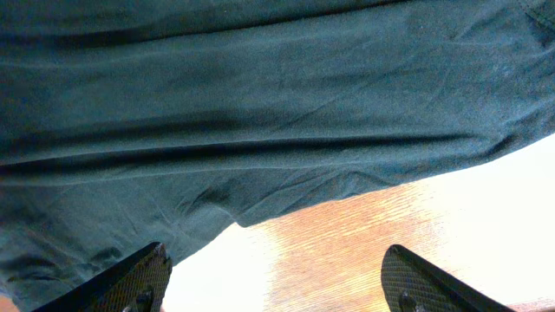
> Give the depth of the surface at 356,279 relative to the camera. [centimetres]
I'd estimate 25.6 cm.
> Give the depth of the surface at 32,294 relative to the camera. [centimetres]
I'd estimate 37.3 cm.
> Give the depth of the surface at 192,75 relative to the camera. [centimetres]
I'd estimate 22.3 cm.
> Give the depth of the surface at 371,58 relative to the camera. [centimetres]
I'd estimate 18.8 cm.
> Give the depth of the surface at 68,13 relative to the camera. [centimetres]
I'd estimate 23.0 cm.
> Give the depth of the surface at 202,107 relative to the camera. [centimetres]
I'd estimate 23.0 cm.
